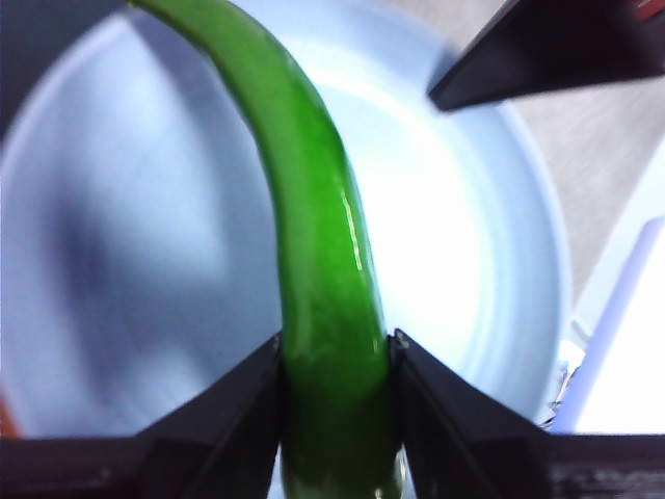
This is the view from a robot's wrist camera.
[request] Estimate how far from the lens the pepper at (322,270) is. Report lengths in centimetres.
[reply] Roughly 11 cm.
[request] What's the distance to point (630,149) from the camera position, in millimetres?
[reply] About 392 mm.
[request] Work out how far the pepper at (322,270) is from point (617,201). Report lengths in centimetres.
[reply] That's roughly 34 cm.
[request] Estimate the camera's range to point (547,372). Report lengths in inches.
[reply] I'd estimate 12 in.
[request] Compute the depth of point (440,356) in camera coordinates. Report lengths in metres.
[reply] It's about 0.25 m away.
